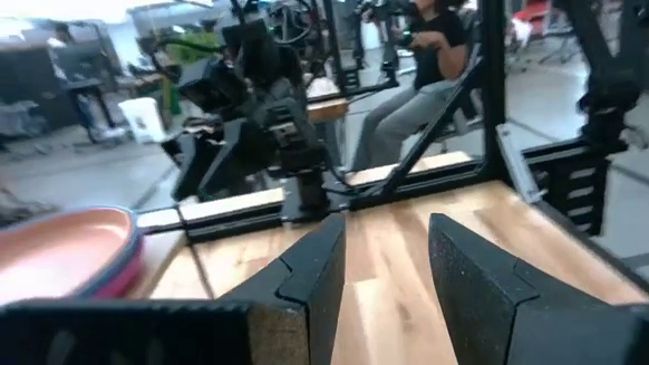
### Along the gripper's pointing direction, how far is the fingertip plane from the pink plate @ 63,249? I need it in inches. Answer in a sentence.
Projected onto the approach axis, the distance from the fingertips to the pink plate @ 63,249 comes to 8.3 inches.

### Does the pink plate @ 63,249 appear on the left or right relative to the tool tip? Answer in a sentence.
The pink plate @ 63,249 lies to the gripper's left.

